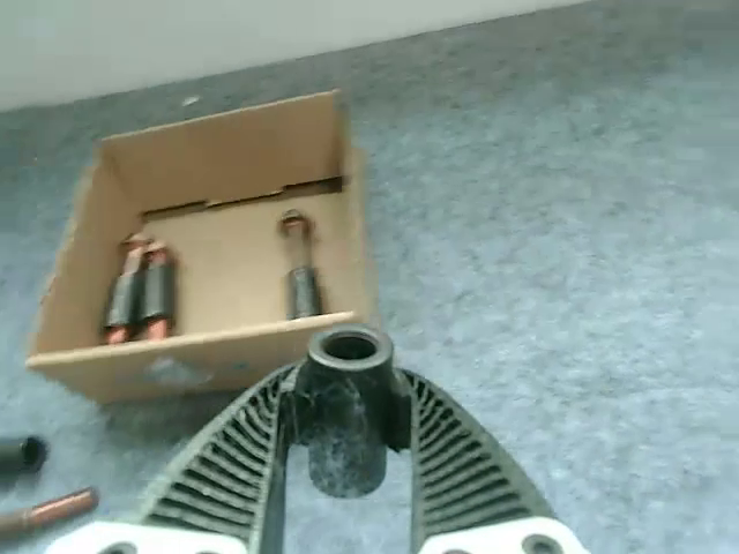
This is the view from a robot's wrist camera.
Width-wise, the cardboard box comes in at 16 cm.
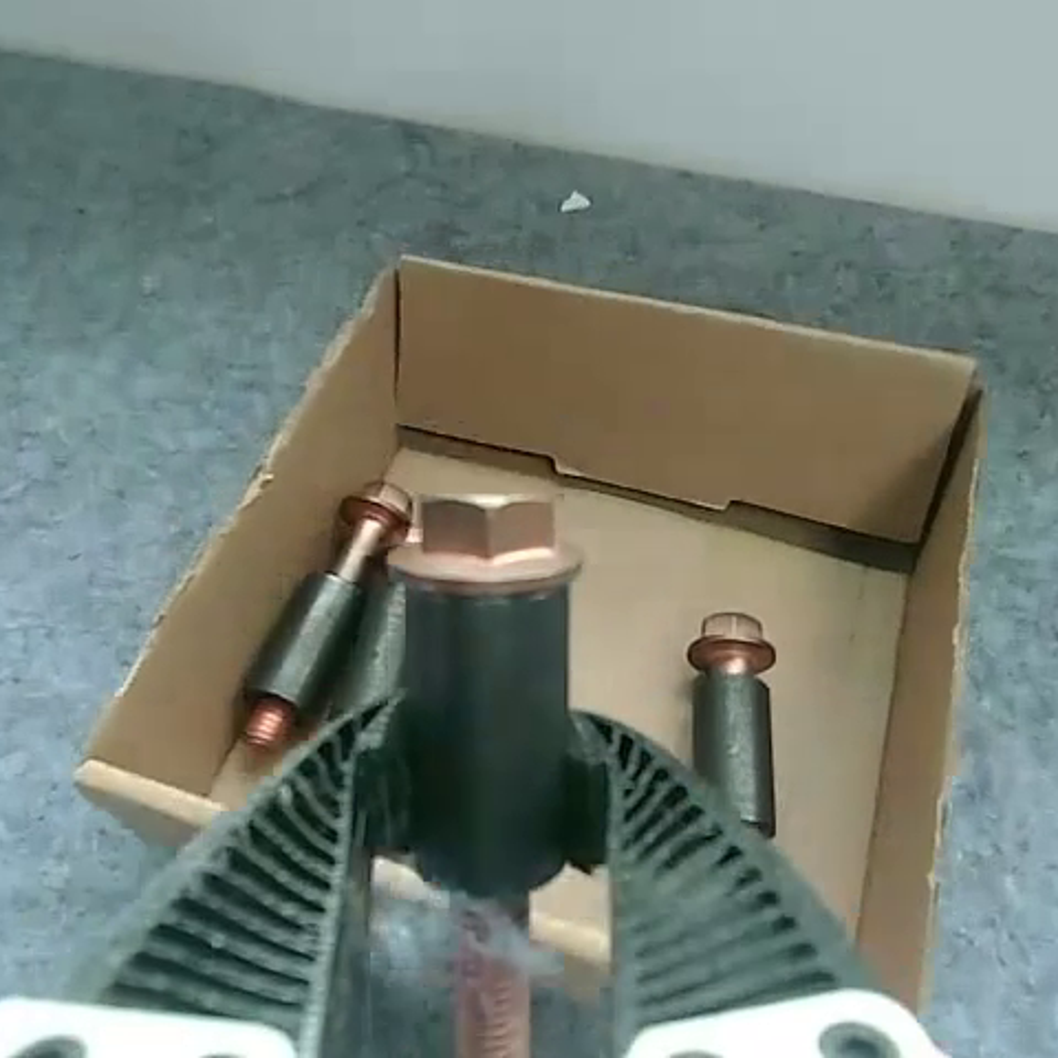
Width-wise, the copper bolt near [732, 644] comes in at 2 cm.
